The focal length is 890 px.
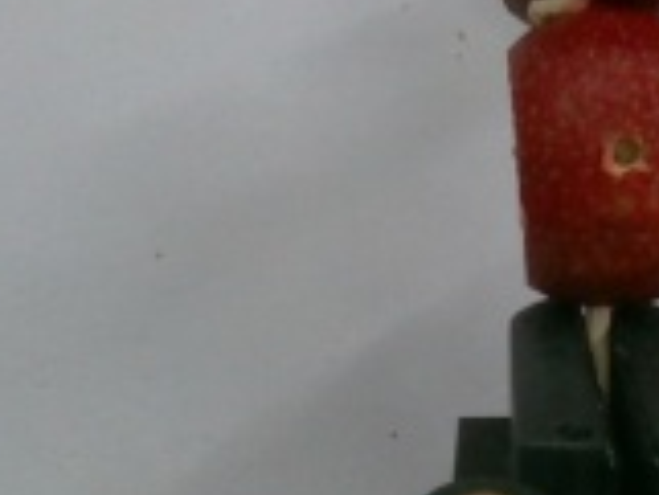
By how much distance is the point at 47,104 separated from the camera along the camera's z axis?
17.9cm

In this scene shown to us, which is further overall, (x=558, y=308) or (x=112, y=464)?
(x=112, y=464)

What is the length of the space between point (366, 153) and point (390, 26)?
3.6 centimetres

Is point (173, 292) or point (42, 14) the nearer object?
point (173, 292)

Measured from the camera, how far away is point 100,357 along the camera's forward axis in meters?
0.14

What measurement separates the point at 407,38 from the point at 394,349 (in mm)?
75

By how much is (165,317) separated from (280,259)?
0.02 metres

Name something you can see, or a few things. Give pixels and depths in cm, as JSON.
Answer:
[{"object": "skewer", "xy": [599, 329], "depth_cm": 9.0}]

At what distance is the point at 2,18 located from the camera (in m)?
0.20

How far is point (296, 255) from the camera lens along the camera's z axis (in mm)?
155

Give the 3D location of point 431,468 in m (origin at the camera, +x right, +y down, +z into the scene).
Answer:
(0.015, 0.033, 0.129)

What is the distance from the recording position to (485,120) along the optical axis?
17.2cm

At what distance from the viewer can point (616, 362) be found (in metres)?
0.09

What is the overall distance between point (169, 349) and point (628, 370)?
83mm

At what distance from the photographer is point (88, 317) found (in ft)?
0.49

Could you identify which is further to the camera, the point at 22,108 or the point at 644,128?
the point at 22,108

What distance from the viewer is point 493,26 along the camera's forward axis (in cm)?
18.9

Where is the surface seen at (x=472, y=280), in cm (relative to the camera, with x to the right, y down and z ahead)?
(2.4, 0.6, 14.9)
